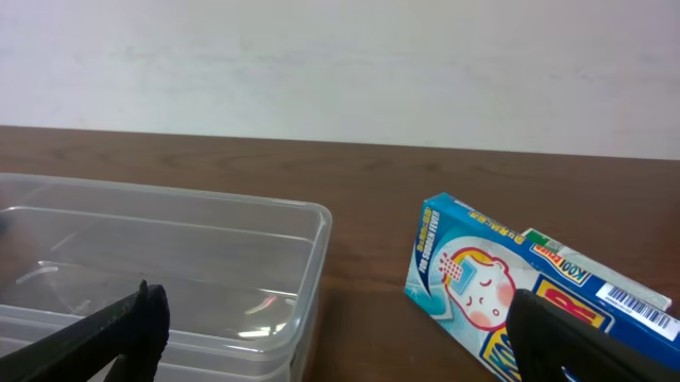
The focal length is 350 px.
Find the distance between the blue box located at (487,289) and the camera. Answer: The depth is 242 mm.
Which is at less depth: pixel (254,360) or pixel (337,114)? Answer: The closer one is pixel (254,360).
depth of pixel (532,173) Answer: Roughly 533 mm from the viewpoint.
